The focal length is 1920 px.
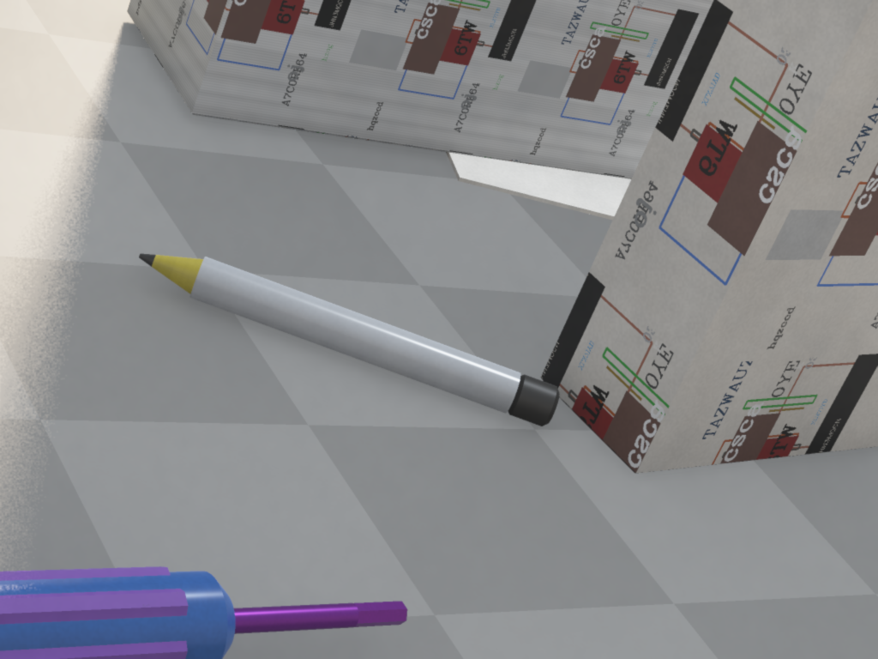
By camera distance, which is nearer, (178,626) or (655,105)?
(178,626)

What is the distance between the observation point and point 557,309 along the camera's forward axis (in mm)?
471

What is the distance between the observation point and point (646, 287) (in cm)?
40.9

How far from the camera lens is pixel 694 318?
1.308 ft

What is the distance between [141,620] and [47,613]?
0.051 ft

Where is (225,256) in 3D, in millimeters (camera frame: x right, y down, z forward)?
(-48, -17, 431)

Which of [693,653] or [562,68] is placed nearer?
[693,653]

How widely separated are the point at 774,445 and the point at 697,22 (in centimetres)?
14.9

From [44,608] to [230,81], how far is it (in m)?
0.23

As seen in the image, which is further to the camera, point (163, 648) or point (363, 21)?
point (363, 21)

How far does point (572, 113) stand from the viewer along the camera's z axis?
537 mm

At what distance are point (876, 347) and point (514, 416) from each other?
0.09 meters

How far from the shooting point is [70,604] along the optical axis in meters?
0.28

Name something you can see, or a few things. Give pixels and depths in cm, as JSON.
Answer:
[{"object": "pen", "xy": [360, 336], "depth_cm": 40.7}]

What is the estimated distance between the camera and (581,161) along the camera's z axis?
0.55 m

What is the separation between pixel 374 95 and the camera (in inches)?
19.93

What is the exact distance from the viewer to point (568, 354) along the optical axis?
42.8 centimetres

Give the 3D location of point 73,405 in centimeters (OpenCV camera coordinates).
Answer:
(-6.8, 1.4, 35.8)
